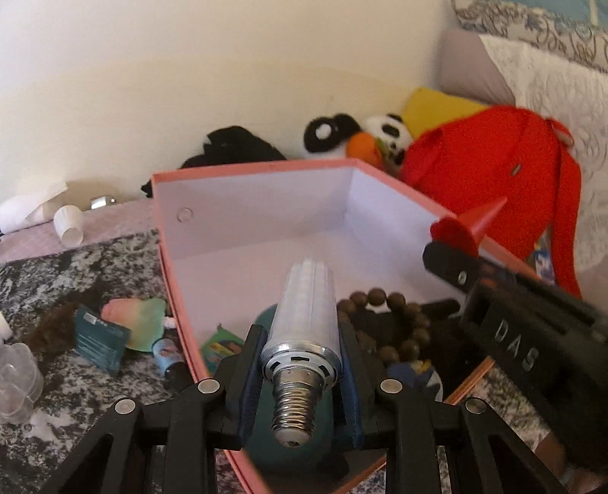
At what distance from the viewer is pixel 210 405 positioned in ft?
0.22

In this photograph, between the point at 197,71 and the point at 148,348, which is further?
the point at 197,71

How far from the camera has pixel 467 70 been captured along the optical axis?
53.1 centimetres

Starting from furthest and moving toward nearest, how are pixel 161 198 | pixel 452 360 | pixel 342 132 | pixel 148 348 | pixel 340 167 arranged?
pixel 342 132 > pixel 340 167 > pixel 161 198 > pixel 148 348 > pixel 452 360

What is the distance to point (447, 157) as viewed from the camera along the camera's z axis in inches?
15.95

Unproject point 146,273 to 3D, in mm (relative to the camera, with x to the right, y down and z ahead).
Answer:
(-200, 24, 310)

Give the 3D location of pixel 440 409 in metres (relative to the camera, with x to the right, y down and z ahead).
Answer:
(0.041, 0.046, 0.063)

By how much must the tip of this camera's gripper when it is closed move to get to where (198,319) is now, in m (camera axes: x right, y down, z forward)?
(-0.107, 0.033, 0.136)

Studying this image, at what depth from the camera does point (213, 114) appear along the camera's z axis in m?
0.52

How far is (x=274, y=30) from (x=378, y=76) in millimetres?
314

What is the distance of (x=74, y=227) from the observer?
321 mm

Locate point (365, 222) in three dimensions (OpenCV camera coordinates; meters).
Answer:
(0.100, -0.051, 0.411)

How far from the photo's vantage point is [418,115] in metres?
0.64

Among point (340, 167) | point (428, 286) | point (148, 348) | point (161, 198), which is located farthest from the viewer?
point (340, 167)

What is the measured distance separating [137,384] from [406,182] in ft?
1.59

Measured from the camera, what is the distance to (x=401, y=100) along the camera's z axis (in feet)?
2.21

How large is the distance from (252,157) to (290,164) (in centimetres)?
25.9

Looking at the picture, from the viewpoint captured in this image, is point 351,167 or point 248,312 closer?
point 248,312

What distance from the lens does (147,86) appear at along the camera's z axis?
16.37 inches

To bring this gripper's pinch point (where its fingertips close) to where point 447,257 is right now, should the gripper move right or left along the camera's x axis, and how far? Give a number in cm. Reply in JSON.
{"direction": "right", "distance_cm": 7.3}

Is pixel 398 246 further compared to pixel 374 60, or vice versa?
pixel 374 60

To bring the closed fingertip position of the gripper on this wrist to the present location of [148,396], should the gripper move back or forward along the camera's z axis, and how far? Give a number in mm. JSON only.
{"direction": "forward", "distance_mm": 58}

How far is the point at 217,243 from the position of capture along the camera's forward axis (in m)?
0.36

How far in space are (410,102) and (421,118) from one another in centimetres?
9.3

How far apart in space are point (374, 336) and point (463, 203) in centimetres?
31.5

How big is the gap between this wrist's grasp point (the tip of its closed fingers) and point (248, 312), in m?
0.17

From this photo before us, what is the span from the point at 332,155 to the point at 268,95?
20.8 cm
